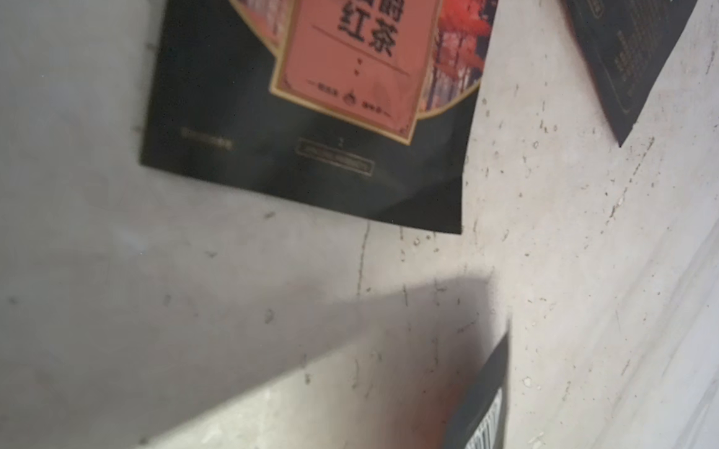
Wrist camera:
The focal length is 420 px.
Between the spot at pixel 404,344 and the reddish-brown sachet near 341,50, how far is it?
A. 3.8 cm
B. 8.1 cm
B. 8.1 cm
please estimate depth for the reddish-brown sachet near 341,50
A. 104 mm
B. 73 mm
A. 104 mm
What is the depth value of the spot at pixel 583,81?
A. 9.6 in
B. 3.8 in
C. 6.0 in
C. 6.0 in
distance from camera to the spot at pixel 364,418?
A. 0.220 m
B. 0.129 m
B. 0.129 m
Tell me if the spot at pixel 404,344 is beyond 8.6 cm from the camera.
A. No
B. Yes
B. Yes
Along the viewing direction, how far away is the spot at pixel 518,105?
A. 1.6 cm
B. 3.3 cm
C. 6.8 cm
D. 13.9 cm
D. 13.9 cm
